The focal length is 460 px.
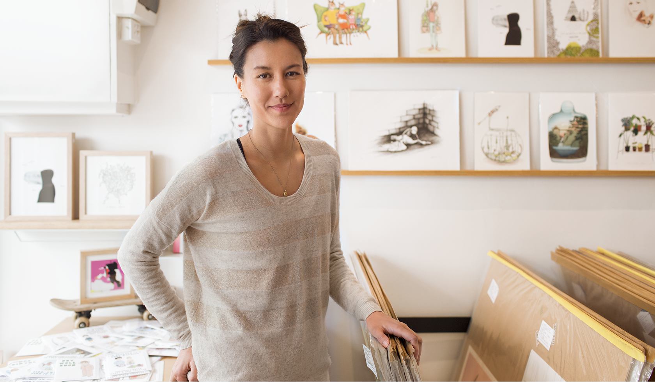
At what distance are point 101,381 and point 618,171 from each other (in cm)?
222

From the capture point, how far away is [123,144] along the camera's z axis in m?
2.02

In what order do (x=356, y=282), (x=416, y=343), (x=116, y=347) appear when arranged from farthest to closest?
(x=116, y=347)
(x=356, y=282)
(x=416, y=343)

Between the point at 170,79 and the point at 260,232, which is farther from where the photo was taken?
the point at 170,79

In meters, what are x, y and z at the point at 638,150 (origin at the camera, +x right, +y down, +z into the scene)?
(1.36, -0.18, 2.01)

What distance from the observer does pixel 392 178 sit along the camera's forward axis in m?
2.03

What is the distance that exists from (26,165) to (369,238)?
151 centimetres

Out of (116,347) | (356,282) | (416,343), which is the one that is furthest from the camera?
(116,347)

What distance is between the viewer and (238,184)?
1.05 m

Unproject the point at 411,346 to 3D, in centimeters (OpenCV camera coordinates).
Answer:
(19, 35, 102)

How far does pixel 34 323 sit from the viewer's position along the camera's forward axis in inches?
81.4

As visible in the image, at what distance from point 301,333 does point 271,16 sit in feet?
2.92

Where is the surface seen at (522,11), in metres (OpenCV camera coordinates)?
(0.84, -0.78, 1.98)

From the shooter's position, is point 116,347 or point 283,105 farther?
point 116,347

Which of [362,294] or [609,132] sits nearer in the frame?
[362,294]

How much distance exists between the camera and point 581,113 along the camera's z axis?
2.01m

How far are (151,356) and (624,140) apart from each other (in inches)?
85.3

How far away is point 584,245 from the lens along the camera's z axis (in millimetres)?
2062

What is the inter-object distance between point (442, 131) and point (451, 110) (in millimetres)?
100

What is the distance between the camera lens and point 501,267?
1.88 metres

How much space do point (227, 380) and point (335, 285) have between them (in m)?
0.37

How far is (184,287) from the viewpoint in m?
1.14

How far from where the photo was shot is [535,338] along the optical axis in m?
1.54
